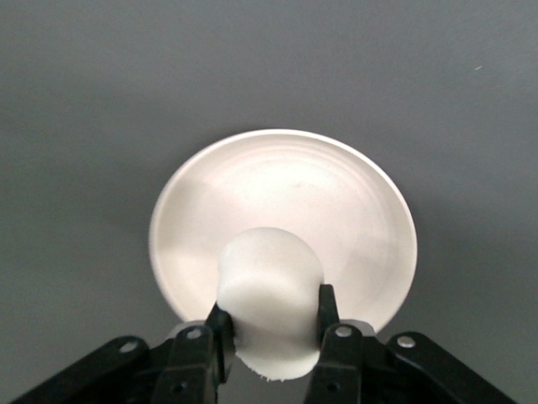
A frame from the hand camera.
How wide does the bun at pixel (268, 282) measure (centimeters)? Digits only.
3.8
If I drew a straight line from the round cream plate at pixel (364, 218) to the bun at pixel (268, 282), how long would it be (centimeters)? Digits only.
16.4
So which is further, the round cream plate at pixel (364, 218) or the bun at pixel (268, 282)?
round cream plate
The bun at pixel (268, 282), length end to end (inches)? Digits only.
2.2
